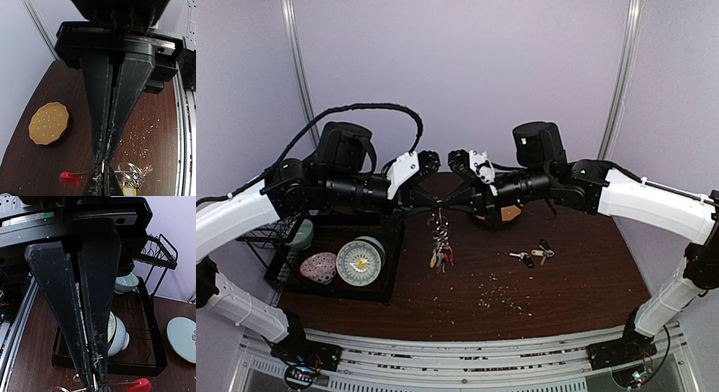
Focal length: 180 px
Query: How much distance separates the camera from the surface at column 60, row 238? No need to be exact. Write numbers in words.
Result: Eight centimetres
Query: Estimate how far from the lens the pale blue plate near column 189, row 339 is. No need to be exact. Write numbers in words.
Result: Fifty-seven centimetres
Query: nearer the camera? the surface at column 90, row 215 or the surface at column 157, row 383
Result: The surface at column 90, row 215
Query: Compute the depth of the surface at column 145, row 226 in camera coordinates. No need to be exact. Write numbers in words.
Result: Eleven centimetres
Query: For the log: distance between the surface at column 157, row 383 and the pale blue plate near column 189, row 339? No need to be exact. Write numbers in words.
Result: Twenty-three centimetres
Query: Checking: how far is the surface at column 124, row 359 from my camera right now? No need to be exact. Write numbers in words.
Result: Forty-five centimetres
